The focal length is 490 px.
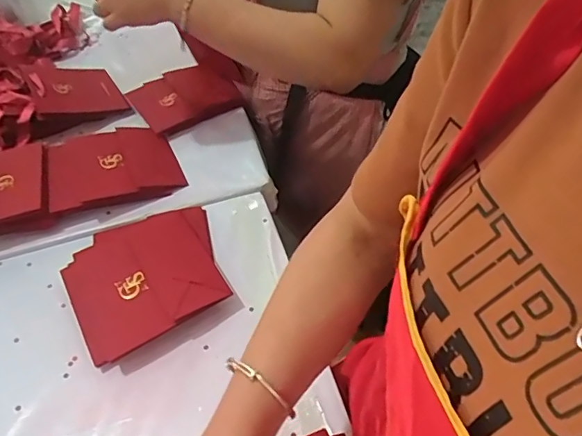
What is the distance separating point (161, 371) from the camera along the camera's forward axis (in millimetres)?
506

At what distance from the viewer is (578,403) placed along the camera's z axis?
150 millimetres

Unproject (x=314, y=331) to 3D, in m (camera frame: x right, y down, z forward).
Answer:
(0.016, 0.076, 0.332)

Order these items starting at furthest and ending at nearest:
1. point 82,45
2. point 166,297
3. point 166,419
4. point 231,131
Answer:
1. point 82,45
2. point 231,131
3. point 166,297
4. point 166,419

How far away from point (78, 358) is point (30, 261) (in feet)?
0.56

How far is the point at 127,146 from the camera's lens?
721 millimetres

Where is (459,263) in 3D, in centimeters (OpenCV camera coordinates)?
(6.5, 1.7, 19.0)

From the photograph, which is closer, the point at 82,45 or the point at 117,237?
the point at 117,237

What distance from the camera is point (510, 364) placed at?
16.6cm

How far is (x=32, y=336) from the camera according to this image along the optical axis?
1.778 feet

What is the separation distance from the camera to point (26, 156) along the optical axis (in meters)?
0.70

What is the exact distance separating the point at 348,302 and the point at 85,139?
52.8 centimetres

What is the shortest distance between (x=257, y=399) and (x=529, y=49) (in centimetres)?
24.6

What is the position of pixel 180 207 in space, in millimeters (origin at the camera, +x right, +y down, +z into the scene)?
(-145, -14, 653)

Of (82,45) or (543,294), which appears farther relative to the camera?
(82,45)

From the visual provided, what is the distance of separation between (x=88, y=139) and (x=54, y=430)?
1.336 feet

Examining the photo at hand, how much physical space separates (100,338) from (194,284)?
0.352 feet

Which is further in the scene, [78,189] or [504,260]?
[78,189]

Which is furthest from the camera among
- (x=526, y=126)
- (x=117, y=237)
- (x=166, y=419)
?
(x=117, y=237)

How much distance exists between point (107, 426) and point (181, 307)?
12.9 centimetres

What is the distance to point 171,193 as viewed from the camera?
2.204ft

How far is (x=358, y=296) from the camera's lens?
348 mm

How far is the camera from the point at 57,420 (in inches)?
18.64
